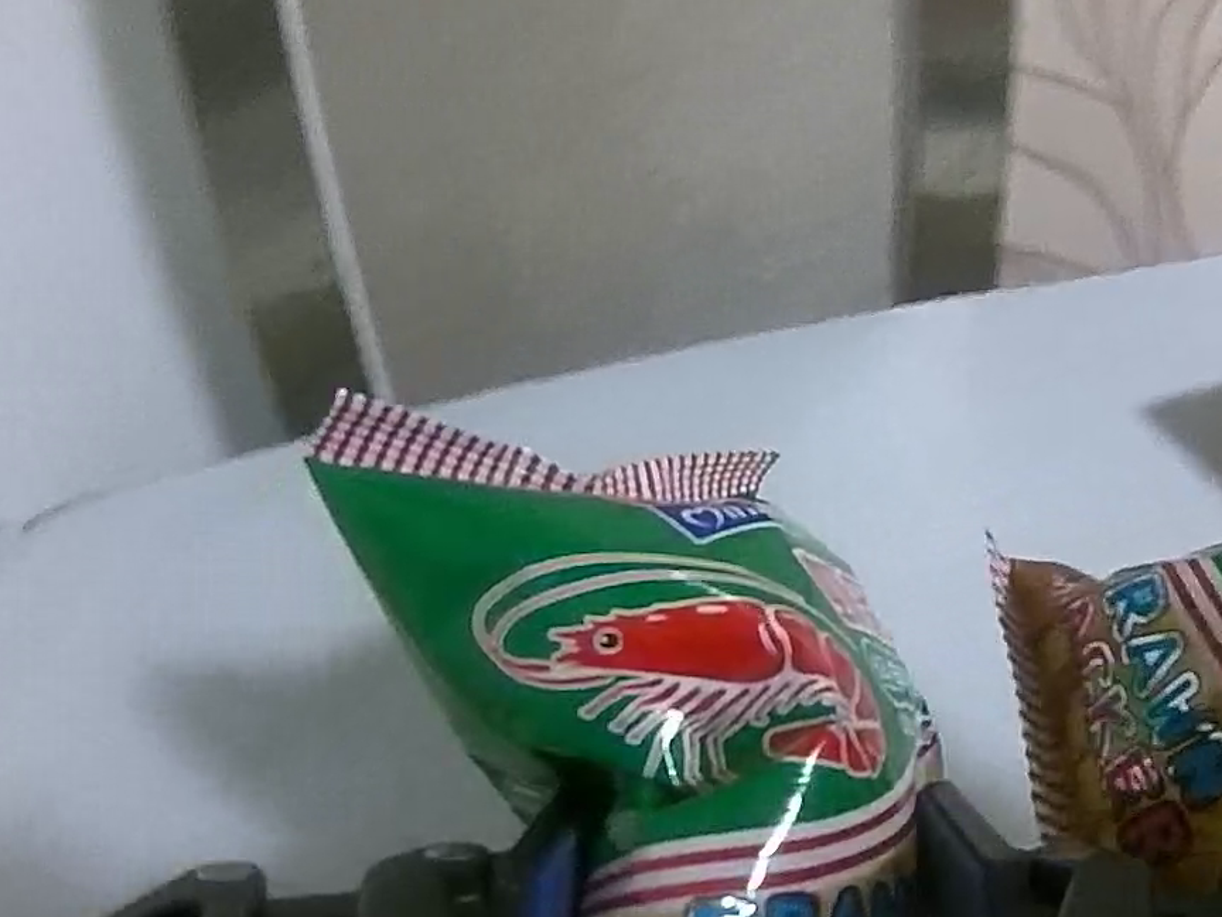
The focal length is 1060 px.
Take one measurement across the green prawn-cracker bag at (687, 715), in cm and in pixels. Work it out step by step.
Actual span: about 5.6 cm
Edge pixels: (503, 792), (883, 634)
Apparent span = sqrt((883 - 503)^2 + (792 - 634)^2) = 412 px
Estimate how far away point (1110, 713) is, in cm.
13.7
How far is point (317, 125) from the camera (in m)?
0.401
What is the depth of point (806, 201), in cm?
49.4
